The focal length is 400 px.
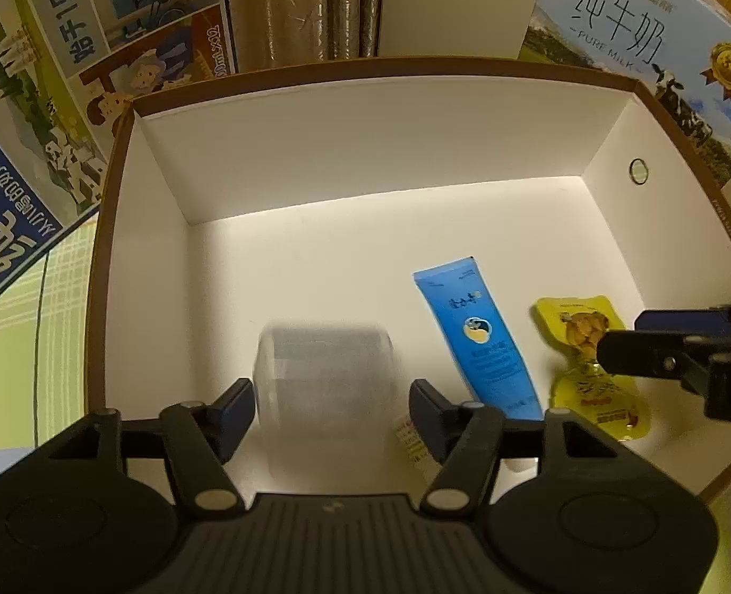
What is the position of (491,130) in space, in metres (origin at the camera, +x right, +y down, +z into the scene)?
(0.086, -0.110, 0.240)

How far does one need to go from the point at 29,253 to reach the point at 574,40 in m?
0.531

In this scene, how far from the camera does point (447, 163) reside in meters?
0.265

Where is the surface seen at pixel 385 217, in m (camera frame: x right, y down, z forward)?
(0.014, -0.055, 0.274)

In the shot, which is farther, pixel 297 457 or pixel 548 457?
pixel 297 457

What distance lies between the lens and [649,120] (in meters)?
0.213

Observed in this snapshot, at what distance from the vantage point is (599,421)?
0.702 feet

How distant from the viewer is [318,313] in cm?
24.1

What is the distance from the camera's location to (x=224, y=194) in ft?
0.793

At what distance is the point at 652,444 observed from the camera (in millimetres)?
216

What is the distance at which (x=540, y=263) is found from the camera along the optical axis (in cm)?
27.0

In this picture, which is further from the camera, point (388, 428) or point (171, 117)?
point (388, 428)

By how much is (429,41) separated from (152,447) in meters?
1.035

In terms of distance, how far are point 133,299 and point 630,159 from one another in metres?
0.341

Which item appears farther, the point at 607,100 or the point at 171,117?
the point at 607,100

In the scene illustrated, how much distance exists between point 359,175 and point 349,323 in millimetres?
99

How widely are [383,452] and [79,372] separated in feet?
0.660

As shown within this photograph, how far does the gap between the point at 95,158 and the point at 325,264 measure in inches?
7.38

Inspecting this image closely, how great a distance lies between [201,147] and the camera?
0.656 feet

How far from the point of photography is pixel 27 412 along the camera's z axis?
0.622 feet

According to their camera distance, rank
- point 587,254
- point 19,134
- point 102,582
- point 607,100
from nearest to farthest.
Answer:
point 102,582
point 19,134
point 607,100
point 587,254

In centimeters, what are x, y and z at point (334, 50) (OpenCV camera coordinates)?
(-8.6, -79.0, 109.0)

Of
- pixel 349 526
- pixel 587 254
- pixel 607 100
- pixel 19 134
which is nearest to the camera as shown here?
pixel 349 526
